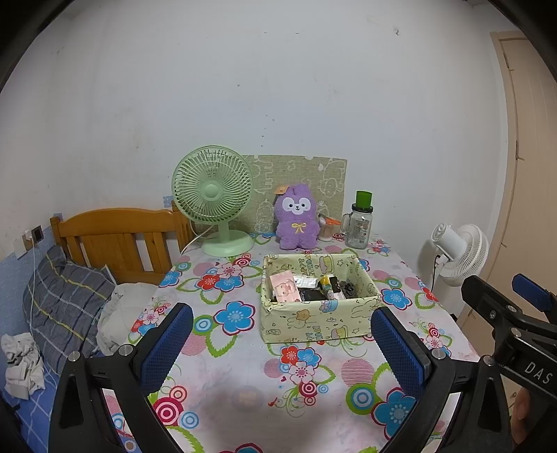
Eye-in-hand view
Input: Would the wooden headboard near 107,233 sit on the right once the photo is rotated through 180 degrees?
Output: Yes
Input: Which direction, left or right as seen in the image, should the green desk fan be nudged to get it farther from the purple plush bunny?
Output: Left
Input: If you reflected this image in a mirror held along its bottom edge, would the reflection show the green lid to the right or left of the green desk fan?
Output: Right
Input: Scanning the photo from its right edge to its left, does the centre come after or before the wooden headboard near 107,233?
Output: Before
